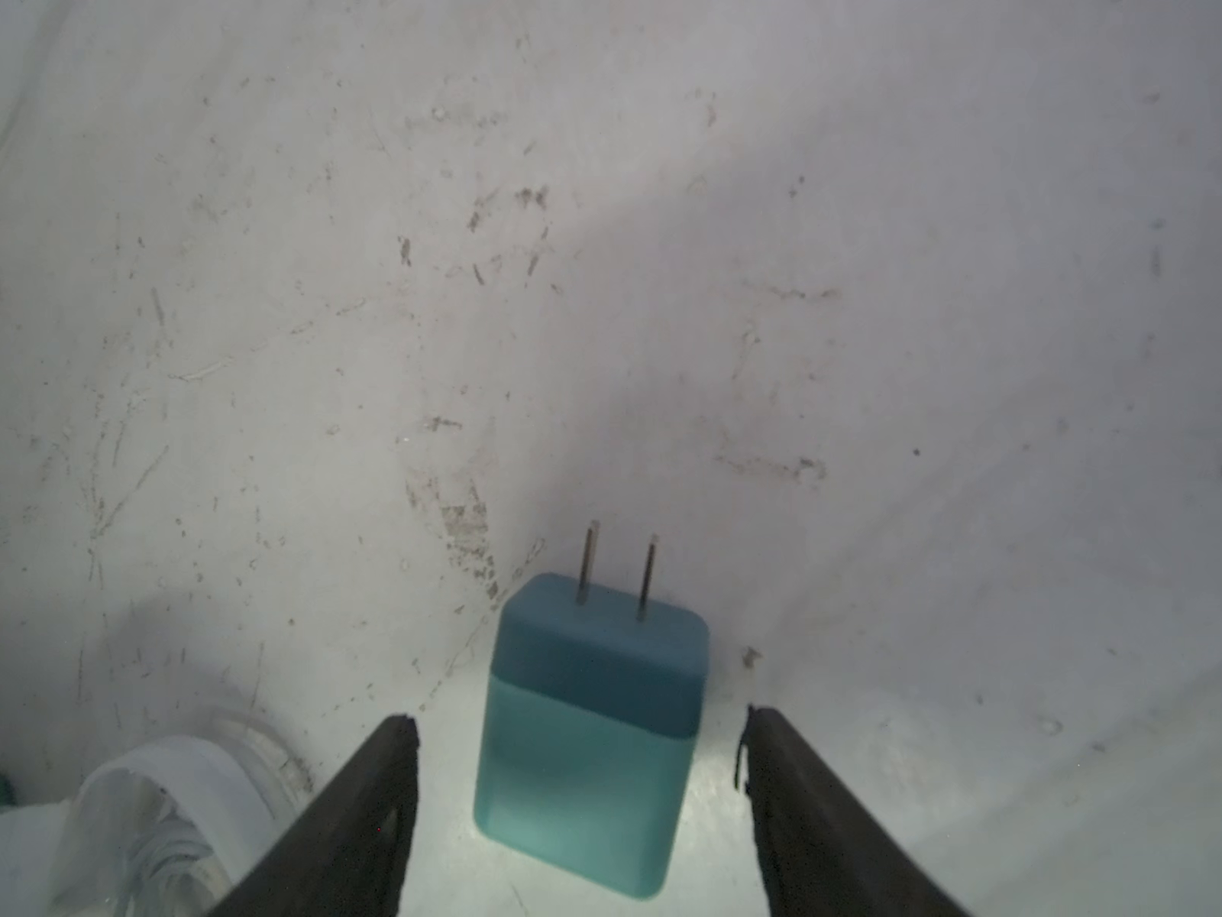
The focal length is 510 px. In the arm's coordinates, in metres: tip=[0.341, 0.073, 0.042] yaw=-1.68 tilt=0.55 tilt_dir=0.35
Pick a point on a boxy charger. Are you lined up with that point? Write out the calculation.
Boxy charger: pixel (591, 746)
Going straight down, the gripper lands at: (581, 736)
Offset right in the picture ≈ 0.002 m
Offset up in the picture ≈ -0.002 m
Picture right, in the arm's axes = (cos(yaw), sin(yaw)) = (cos(-1.68), sin(-1.68)) = (-0.109, -0.994)
Picture up, in the arm's axes = (-sin(yaw), cos(yaw)) = (0.994, -0.109)
Move = offset right × picture right + offset up × picture up = 0.002 × (-0.109, -0.994) + (-0.002) × (0.994, -0.109) = (-0.002, -0.002) m
Target = tip + move = (0.341, 0.073) + (-0.002, -0.002) = (0.339, 0.071) m
Distance to move = √((-0.002)² + (-0.002)²) = 0.003 m
Lined up (within 0.02 m)? 0.003 < 0.02, so yes
